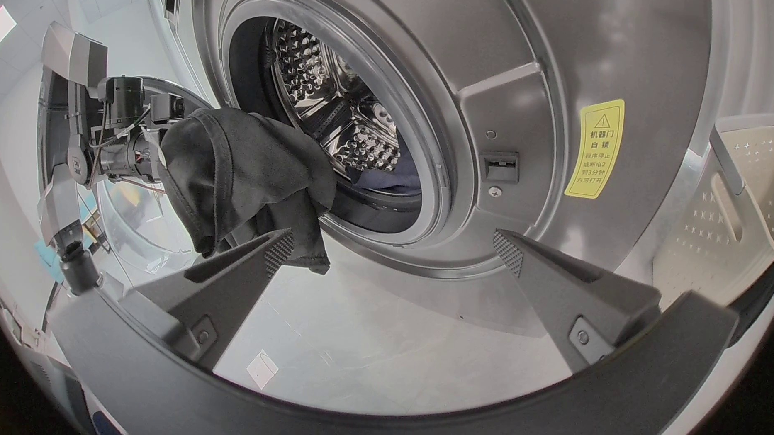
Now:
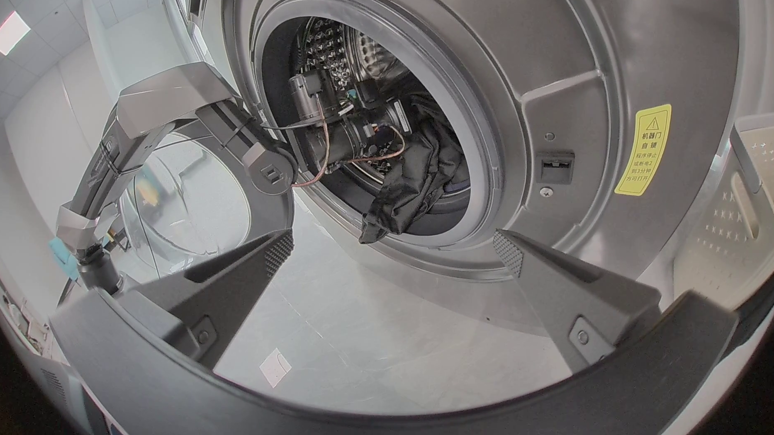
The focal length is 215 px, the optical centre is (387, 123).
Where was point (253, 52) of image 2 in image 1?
[221, 50]
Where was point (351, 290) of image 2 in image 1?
[328, 289]
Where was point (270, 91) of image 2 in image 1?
[239, 89]
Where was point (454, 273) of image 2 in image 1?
[421, 271]
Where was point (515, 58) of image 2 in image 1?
[450, 53]
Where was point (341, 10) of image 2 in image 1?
[289, 10]
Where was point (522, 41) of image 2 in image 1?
[455, 35]
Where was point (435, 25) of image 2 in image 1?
[373, 23]
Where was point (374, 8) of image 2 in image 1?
[318, 8]
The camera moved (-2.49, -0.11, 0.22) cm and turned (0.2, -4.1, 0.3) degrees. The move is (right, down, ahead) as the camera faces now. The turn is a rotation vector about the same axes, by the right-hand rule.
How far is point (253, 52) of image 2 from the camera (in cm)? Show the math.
Match in image 1: (221, 50)
Lens distortion: too large to triangulate
Depth ≈ 21.9 cm
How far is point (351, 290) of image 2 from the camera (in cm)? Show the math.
Match in image 1: (328, 289)
Lens distortion: too large to triangulate
Depth ≈ 50.9 cm
